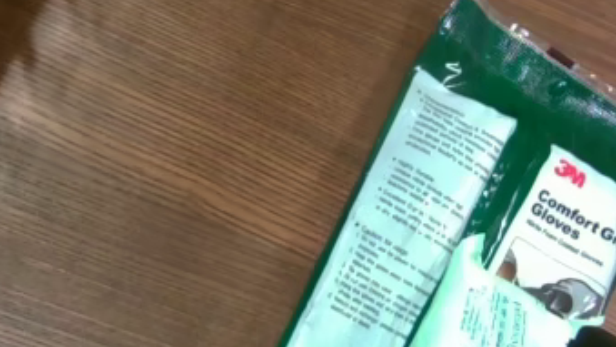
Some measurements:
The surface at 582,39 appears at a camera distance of 30.6 cm.
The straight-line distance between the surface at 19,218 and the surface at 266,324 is 11.5 cm.
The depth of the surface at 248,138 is 26.4 cm.
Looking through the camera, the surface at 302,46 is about 27.3 cm away.
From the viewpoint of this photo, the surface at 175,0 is 26.1 cm away.
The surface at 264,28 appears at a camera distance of 26.9 cm.
